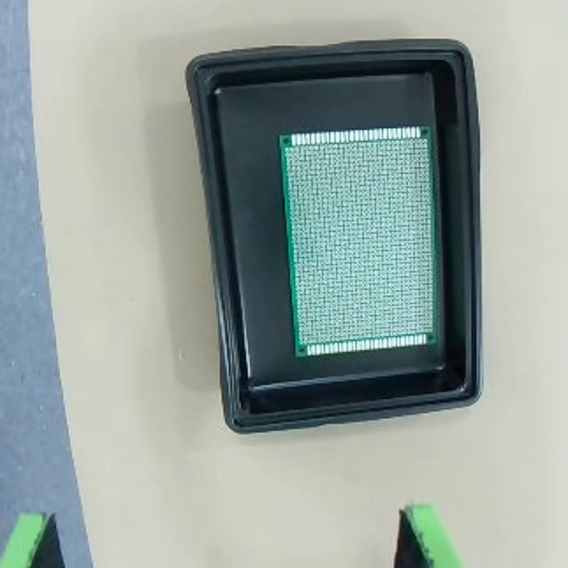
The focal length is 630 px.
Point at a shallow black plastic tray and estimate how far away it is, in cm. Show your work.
Location: (250, 95)
Edge pixels: (212, 245), (478, 215)
Size in the image = sqrt((478 - 212)**2 + (245 - 215)**2) = 268 px
True size ~ 13.3 cm
Depth = focal length * true size / size in the image = 630 * 13.3 / 268 = 31.3 cm
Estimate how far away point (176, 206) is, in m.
0.326
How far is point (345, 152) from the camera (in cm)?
31.5
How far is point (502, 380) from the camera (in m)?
0.355
